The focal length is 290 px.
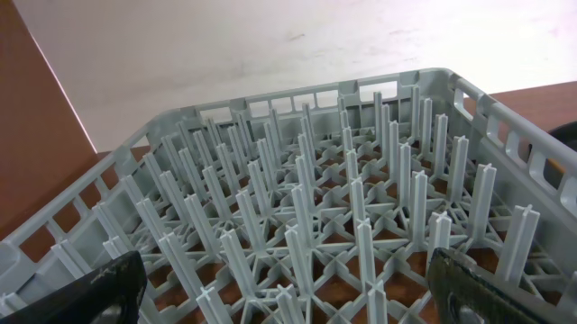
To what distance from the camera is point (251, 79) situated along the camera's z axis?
59.2 centimetres

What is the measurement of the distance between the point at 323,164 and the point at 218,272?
226 millimetres

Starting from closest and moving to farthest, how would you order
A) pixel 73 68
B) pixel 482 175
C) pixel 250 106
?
pixel 482 175 < pixel 250 106 < pixel 73 68

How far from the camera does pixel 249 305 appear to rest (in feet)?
0.842

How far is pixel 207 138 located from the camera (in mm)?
542

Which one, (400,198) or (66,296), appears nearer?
(66,296)

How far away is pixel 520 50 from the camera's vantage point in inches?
20.88

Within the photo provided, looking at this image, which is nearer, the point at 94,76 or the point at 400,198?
the point at 400,198

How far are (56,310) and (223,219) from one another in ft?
1.007

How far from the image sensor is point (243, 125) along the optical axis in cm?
52.2

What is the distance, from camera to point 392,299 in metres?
0.250

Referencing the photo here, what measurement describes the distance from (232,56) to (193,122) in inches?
6.05

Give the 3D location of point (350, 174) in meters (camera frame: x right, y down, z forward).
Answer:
(0.077, 0.015, 0.369)

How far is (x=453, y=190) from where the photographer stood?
1.037 ft

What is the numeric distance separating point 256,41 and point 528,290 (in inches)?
20.77

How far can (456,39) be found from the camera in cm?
52.8

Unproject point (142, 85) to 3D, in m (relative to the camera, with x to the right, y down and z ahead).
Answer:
(-0.308, -0.164, 0.614)

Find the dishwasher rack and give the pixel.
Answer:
[315,180]
